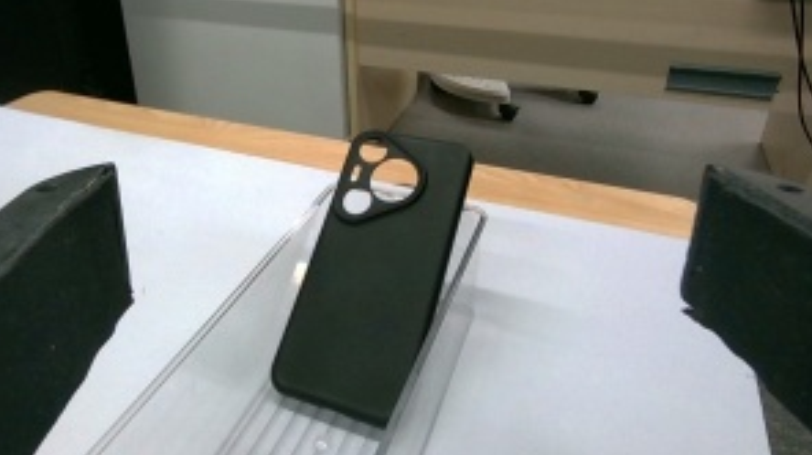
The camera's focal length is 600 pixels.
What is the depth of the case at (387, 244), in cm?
33.7
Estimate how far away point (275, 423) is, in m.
0.304
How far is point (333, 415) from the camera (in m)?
0.307
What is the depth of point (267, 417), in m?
0.306
